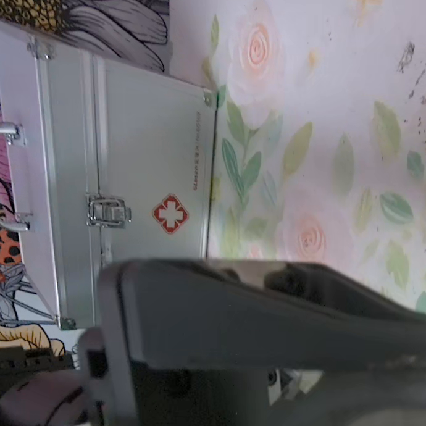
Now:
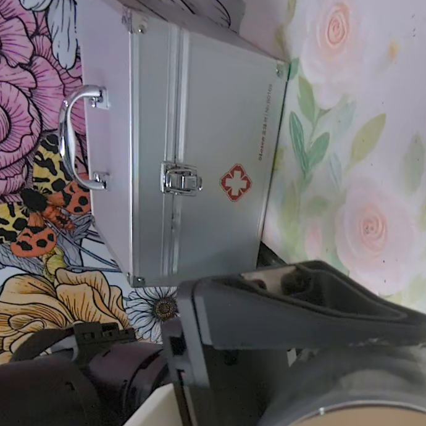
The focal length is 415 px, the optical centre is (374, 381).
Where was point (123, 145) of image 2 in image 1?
[40, 178]
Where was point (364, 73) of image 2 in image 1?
[288, 85]
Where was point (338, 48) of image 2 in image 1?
[260, 66]
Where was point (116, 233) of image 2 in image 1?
[44, 276]
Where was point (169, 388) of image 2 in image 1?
moved
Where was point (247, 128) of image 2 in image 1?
[178, 156]
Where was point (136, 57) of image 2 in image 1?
[45, 83]
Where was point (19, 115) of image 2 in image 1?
out of view
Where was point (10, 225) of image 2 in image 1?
out of view
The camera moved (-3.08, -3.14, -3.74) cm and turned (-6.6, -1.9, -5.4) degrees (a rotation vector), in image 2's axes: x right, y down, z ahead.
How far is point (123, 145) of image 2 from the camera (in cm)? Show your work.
Match in image 1: (40, 178)
Lens distortion: small, but non-square pixels can throw off triangulation
Estimated depth: about 41.2 cm
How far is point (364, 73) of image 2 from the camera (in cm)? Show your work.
Match in image 1: (288, 85)
Lens distortion: small, but non-square pixels can throw off triangulation
Estimated depth: about 38.0 cm
